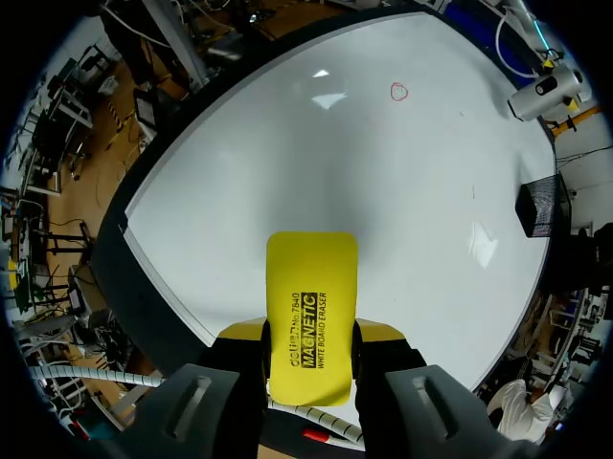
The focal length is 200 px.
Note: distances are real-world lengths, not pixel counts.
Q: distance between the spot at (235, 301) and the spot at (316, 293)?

0.125 m

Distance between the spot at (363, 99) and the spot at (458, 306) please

0.273 m

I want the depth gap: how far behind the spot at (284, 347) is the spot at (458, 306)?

0.099 m

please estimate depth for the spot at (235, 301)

0.181 m

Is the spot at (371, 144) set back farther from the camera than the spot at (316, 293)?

yes

